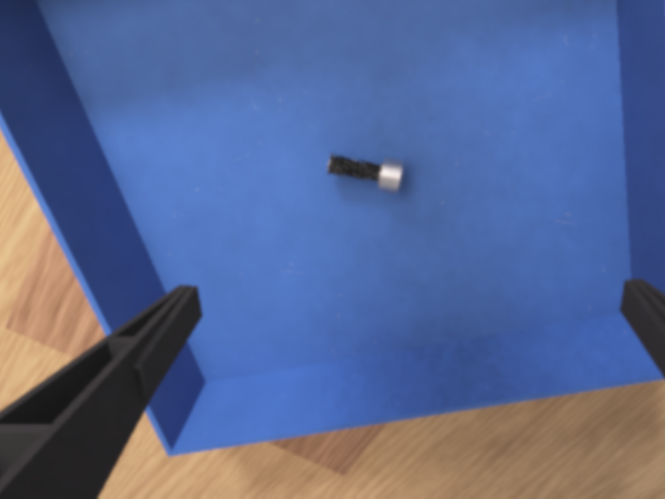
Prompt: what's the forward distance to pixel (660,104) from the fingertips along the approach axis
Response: 7.3 centimetres

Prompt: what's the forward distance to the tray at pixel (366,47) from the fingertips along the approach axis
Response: 11.1 centimetres

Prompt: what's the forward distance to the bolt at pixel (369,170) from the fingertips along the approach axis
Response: 10.1 centimetres

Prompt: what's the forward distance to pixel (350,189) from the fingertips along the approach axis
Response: 11.3 centimetres

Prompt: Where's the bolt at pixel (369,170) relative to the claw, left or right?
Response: left

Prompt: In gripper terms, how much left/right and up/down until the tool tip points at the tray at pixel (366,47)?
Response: left: 1.8 centimetres; up: 4.8 centimetres

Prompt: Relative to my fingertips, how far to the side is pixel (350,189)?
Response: left: 2.7 centimetres

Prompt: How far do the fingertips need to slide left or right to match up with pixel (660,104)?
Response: right: 8.9 centimetres

